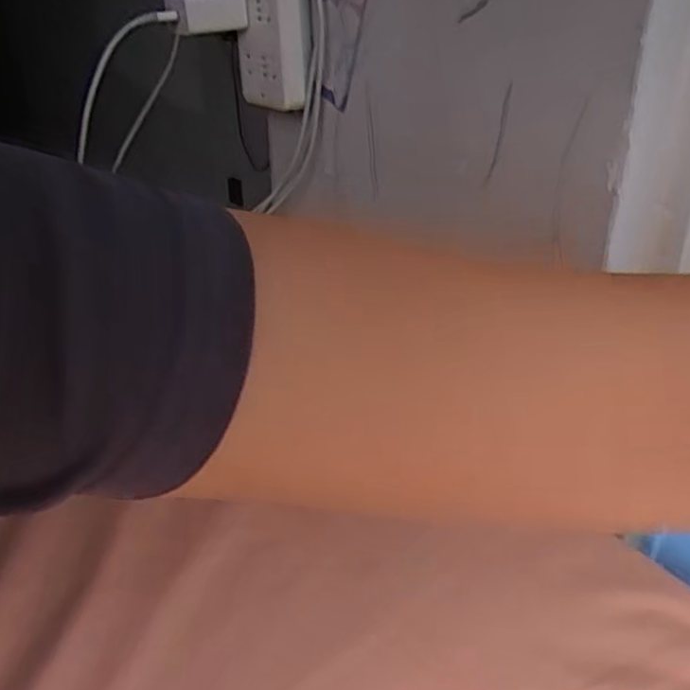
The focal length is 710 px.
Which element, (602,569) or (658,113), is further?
(602,569)

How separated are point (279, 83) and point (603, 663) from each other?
450 mm

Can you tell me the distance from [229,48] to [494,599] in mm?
463

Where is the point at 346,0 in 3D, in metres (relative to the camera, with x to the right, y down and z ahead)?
(0.001, -0.242, 0.493)

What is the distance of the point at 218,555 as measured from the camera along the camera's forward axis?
0.454m

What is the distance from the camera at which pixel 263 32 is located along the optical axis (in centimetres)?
53.5

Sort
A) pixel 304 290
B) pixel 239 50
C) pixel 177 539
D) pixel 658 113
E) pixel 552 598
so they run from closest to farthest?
pixel 304 290 → pixel 658 113 → pixel 552 598 → pixel 177 539 → pixel 239 50

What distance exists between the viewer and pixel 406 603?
429mm

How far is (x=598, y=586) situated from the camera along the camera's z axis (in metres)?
0.425

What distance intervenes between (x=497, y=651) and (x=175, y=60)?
1.673ft

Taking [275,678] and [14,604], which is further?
[14,604]

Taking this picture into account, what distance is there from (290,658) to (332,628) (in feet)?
0.102

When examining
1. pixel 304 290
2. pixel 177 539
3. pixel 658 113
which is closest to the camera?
pixel 304 290

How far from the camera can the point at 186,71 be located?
1.967 ft

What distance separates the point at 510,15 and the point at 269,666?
0.479 meters

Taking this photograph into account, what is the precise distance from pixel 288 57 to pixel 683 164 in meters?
0.289

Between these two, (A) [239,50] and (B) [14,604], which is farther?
(A) [239,50]

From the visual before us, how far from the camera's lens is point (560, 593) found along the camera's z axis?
1.384ft

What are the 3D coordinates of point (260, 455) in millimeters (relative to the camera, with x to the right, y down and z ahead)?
(-22, 29, 183)

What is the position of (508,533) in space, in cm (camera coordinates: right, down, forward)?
(10.5, 12.1, 45.8)

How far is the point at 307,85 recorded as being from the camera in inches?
21.38

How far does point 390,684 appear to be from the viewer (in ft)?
1.257

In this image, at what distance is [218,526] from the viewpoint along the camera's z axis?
476mm
